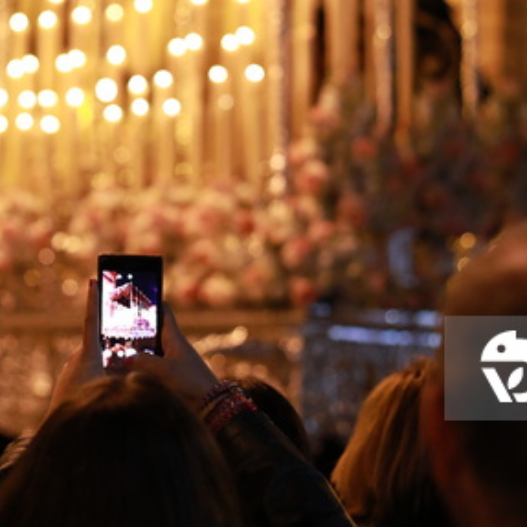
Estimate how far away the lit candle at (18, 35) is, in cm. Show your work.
Opposite edges: (19, 11), (19, 58)
True size ≈ 20.1 cm
Size in pixels = 58 - 11 = 47 px
Focal length ≈ 1880 px
Distance from the camera = focal length * true size / size in pixels = 1880 * 20.1 / 47 = 804.0 cm
